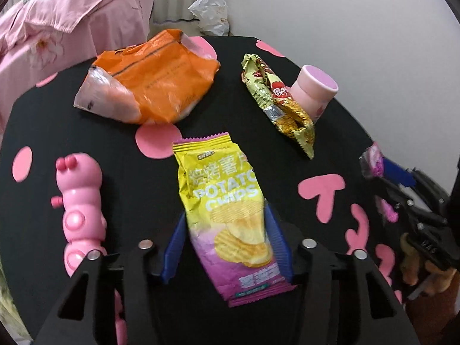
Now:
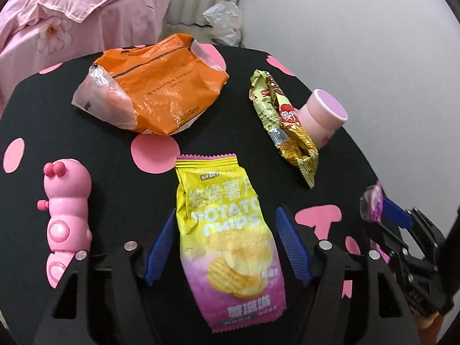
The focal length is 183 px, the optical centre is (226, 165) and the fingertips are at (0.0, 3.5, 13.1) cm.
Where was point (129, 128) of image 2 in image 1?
[133, 120]
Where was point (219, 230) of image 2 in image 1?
[221, 204]
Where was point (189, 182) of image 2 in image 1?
[188, 163]
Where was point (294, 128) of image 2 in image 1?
[287, 102]
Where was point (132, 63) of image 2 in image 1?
[127, 62]
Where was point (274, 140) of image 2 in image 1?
[270, 116]
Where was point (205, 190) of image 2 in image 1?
[203, 169]
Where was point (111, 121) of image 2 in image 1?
[115, 116]
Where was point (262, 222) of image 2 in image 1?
[259, 192]
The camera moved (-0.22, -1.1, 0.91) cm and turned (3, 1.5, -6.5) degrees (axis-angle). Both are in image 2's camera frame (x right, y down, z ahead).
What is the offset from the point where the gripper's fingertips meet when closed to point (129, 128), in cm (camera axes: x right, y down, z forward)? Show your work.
Match in image 1: (133, 120)
Lens distortion: too large to triangulate
Depth ≈ 13.2 cm
Right of the camera ≈ -7.9 cm
Down from the camera ≈ -3.0 cm
From the fingertips = (right, down, depth) − fingertips = (-7.9, -3.0, 13.2) − (0.0, 3.5, 13.1) = (-7.9, -6.5, 0.1) cm
Would the fingertips close on that exact spot? no
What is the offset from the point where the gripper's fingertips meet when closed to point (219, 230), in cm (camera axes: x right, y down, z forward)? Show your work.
Match in image 1: (221, 204)
Lens distortion: too large to triangulate
Depth ≈ 10.5 cm
Right of the camera ≈ -0.4 cm
Down from the camera ≈ 3.9 cm
From the fingertips = (right, down, depth) − fingertips = (-0.4, 3.9, 10.5) − (0.0, 3.5, 13.1) = (-0.4, 0.4, -2.6) cm
Would the fingertips close on that exact spot? maybe
